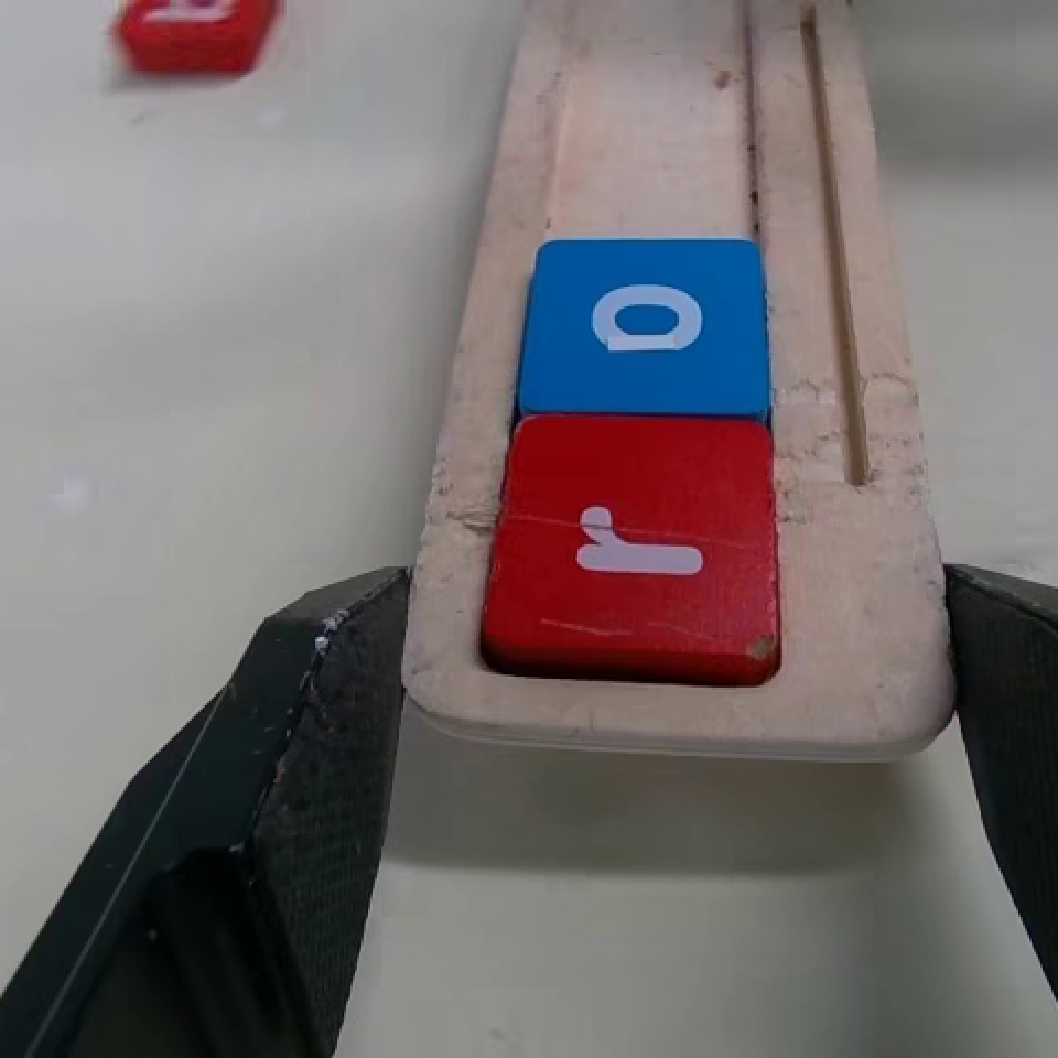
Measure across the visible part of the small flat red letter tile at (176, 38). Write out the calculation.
Actual size ≈ 3.2 cm
Opposite edges: (115, 38), (267, 38)
Size in pixels = 267 - 115 = 152 px
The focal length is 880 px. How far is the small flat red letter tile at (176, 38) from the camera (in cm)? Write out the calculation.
Distance = focal length × actual size / size in pixels = 880 × 3.2 / 152 = 18.5 cm
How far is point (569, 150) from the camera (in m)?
0.139
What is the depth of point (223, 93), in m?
0.176
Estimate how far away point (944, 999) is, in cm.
8.8
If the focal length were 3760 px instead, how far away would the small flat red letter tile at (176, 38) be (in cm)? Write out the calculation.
Distance = focal length × actual size / size in pixels = 3760 × 3.2 / 152 = 79.2 cm
